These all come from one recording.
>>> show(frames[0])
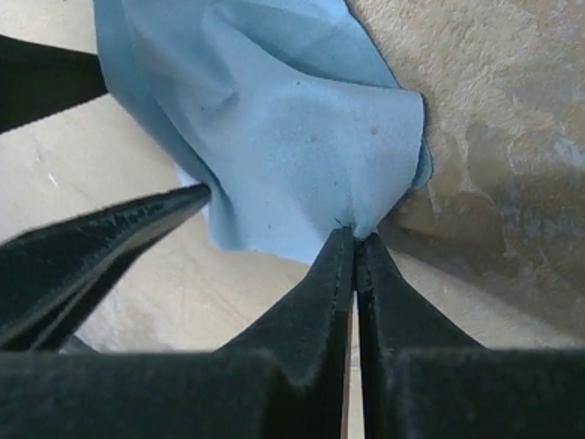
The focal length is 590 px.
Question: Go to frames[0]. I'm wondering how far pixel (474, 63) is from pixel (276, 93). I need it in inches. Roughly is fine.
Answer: As the crow flies, pixel (276, 93) to pixel (474, 63) is 2 in.

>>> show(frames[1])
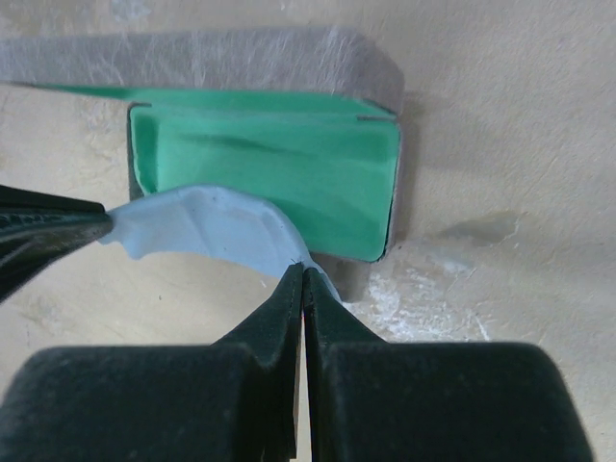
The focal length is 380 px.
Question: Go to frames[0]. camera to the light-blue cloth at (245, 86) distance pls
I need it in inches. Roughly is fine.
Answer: The light-blue cloth at (245, 86) lies at roughly 6 in from the camera.

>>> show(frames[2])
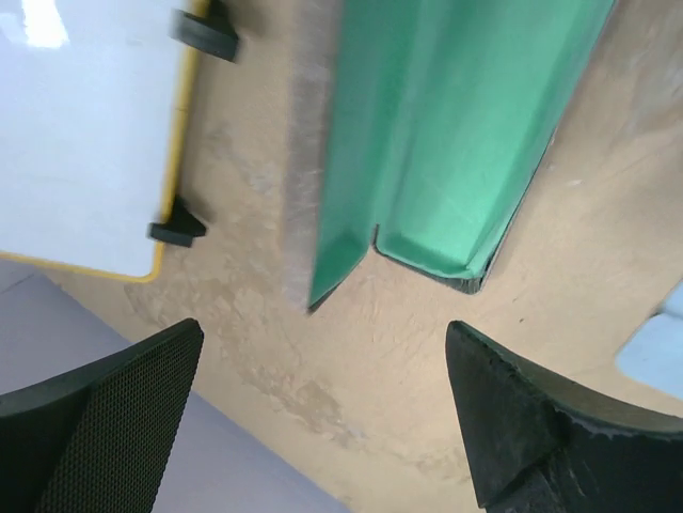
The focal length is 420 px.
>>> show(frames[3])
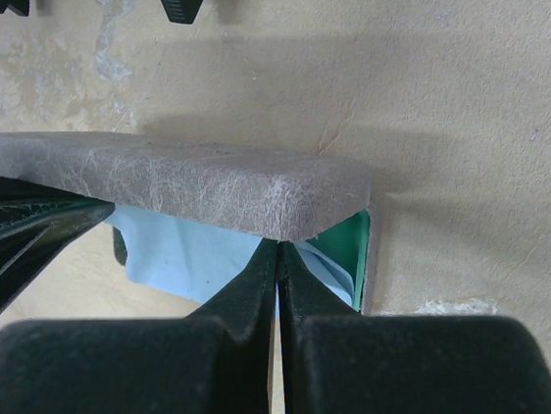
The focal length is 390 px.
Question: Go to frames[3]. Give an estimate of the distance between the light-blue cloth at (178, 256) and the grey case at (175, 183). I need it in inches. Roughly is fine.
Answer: The grey case at (175, 183) lies at a distance from the light-blue cloth at (178, 256) of about 4 in.

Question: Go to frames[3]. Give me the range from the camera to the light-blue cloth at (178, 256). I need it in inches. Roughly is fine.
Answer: Relative to the camera, the light-blue cloth at (178, 256) sits at a depth of 8 in.

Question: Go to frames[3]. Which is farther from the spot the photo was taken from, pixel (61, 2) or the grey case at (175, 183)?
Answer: Comparing pixel (61, 2) with the grey case at (175, 183), the object at greater depth is pixel (61, 2).

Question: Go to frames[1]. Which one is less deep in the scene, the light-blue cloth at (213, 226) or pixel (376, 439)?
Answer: From the camera's viewpoint, the closer of the light-blue cloth at (213, 226) and pixel (376, 439) is pixel (376, 439).

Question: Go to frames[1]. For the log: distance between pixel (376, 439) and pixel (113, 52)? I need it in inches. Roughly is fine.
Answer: Between pixel (376, 439) and pixel (113, 52), the distance is 6 in.

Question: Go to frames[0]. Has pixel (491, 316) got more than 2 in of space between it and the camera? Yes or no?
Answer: yes

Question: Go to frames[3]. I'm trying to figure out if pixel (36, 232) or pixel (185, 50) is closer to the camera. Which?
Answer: Of pixel (36, 232) and pixel (185, 50), the shallower in depth is pixel (36, 232).

